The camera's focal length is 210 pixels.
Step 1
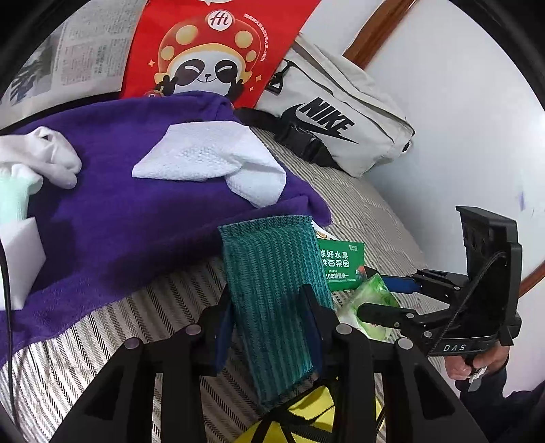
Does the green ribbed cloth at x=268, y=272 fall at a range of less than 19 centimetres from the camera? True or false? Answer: True.
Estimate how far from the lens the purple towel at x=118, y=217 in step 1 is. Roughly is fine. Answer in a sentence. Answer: By my estimate, the purple towel at x=118, y=217 in step 1 is 13 centimetres from the camera.
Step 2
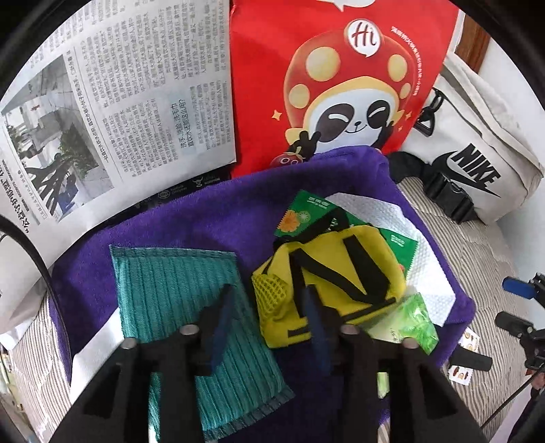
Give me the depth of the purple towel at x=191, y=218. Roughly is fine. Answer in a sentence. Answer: From where the picture was taken, the purple towel at x=191, y=218 is about 15 centimetres away.
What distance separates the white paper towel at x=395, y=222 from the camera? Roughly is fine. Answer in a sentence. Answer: The white paper towel at x=395, y=222 appears at a camera distance of 16 centimetres.
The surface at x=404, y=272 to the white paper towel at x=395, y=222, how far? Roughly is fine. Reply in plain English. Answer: Straight-line distance, the surface at x=404, y=272 to the white paper towel at x=395, y=222: 5 centimetres.
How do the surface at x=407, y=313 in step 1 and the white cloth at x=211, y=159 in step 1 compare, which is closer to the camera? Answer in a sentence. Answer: Of the surface at x=407, y=313 in step 1 and the white cloth at x=211, y=159 in step 1, the camera is closer to the surface at x=407, y=313 in step 1.
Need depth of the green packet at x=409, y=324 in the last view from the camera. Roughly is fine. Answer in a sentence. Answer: From where the picture was taken, the green packet at x=409, y=324 in the last view is about 12 centimetres away.
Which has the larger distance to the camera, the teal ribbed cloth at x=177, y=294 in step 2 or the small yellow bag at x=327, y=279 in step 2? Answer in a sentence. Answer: Of the teal ribbed cloth at x=177, y=294 in step 2 and the small yellow bag at x=327, y=279 in step 2, the camera is farther from the small yellow bag.
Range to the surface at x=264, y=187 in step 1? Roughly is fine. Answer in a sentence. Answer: The range from the camera to the surface at x=264, y=187 in step 1 is 19 centimetres.
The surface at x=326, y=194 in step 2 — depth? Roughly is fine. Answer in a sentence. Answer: Relative to the camera, the surface at x=326, y=194 in step 2 sits at a depth of 19 centimetres.
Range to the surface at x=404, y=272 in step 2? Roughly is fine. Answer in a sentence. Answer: The distance between the lens and the surface at x=404, y=272 in step 2 is 15 centimetres.
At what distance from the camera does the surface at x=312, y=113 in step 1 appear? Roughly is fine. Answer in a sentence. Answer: The estimated depth of the surface at x=312, y=113 in step 1 from the camera is 30 centimetres.
